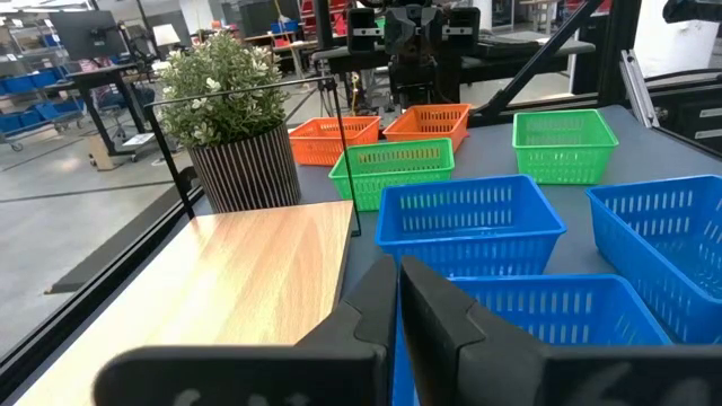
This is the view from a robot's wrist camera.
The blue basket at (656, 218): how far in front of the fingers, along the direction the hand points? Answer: 262mm
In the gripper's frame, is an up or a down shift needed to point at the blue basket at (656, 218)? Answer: down
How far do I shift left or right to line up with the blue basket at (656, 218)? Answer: 299mm right
